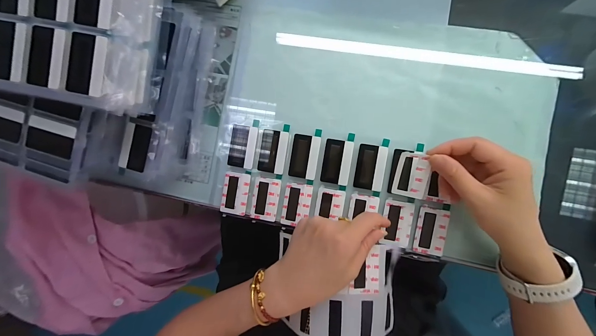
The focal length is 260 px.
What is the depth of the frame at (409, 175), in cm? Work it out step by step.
Edges: (418, 153), (407, 197)
True size: about 5.0 cm
Apparent size = sqrt((418 - 407)^2 + (197 - 153)^2) = 45 px
Depth = focal length * true size / apparent size = 260 * 5.0 / 45 = 28.9 cm
